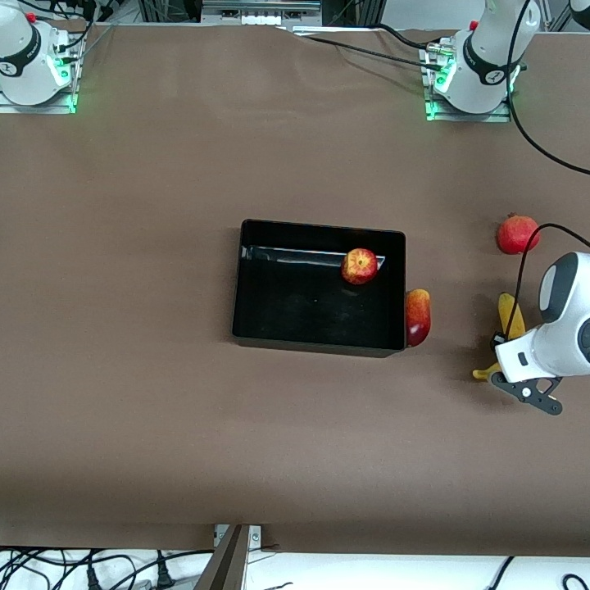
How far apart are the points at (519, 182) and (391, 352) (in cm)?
50.7
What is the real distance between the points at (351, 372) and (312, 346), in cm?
9.2
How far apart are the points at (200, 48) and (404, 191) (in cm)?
60.6
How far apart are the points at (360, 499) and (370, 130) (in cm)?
80.1
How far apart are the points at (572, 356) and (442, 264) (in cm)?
44.1
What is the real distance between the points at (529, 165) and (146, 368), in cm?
96.2
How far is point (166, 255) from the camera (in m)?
1.142
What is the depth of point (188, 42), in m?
1.307
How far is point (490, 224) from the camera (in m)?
1.163
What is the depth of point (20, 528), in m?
0.969
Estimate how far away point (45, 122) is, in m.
1.249
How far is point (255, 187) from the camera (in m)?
1.192
